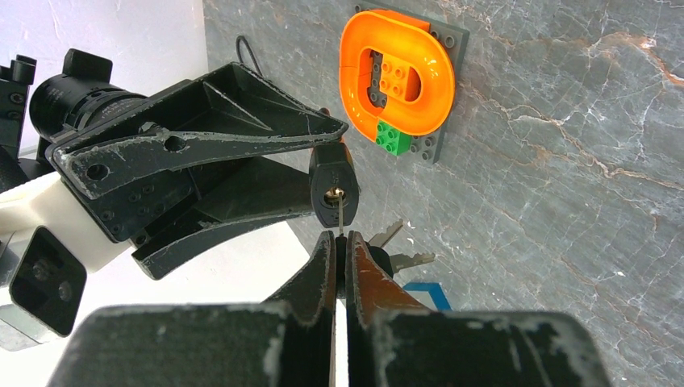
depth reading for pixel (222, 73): 19 centimetres
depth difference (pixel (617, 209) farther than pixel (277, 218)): 4 centimetres
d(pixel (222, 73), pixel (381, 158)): 26 centimetres
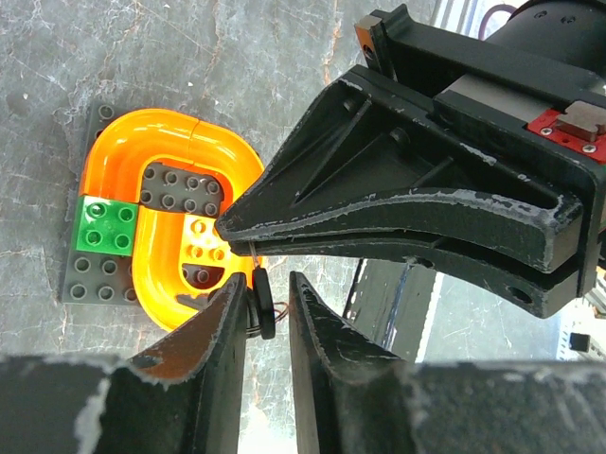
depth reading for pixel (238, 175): 29 centimetres
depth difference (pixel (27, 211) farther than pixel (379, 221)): 9 centimetres
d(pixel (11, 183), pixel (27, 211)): 2 centimetres
